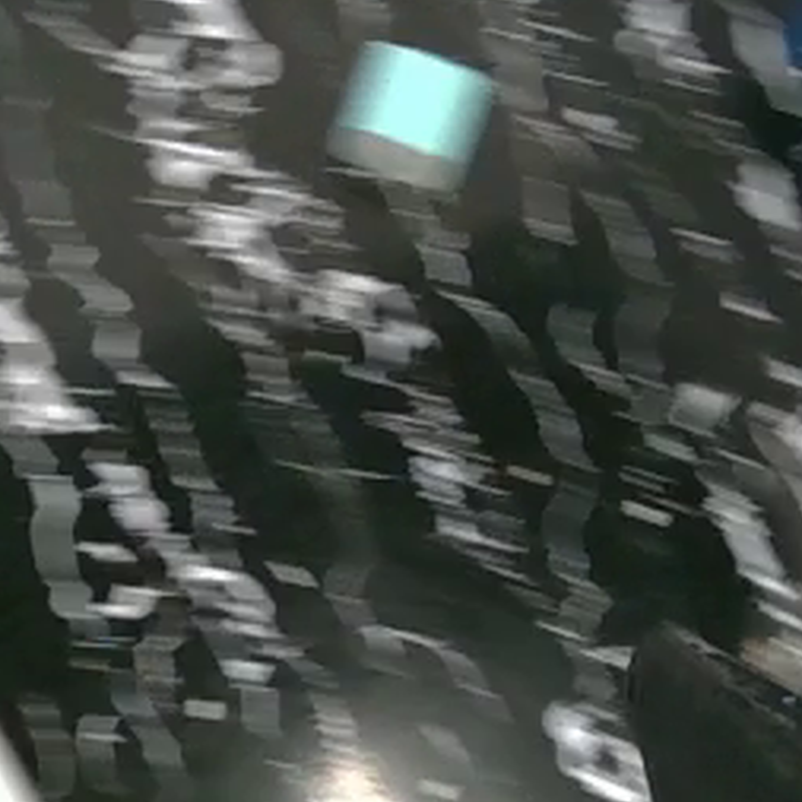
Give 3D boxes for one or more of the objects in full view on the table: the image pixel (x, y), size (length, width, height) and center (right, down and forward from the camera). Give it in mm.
light teal cube: [413, 118], [60, 58, 27], [6, -119, 515] mm

